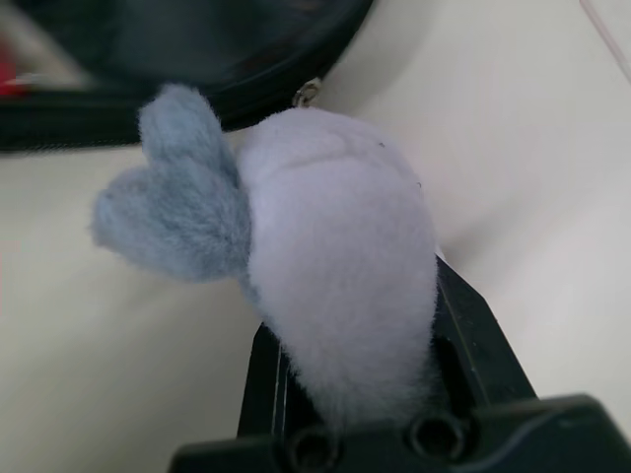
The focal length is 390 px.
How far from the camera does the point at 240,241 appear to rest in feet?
0.20

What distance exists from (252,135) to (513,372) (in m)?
0.06

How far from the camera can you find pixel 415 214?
6.6 cm

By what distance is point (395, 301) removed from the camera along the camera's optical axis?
6.1 cm

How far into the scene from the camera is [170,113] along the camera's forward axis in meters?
0.06

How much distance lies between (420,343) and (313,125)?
0.04 metres

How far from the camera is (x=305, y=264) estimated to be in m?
0.06

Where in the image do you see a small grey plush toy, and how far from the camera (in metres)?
[297, 256], 0.059 metres

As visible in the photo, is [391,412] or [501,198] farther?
[501,198]

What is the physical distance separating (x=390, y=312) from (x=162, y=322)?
0.246ft

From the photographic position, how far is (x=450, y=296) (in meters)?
0.07

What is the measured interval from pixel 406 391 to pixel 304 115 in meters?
0.05

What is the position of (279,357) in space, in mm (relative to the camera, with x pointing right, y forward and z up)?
(-6, 68, -21)

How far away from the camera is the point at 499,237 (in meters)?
0.16

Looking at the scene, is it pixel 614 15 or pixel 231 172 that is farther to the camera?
pixel 614 15

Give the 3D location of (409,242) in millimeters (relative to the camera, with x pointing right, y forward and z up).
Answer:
(16, 63, -1)

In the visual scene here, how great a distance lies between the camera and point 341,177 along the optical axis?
6.3 cm
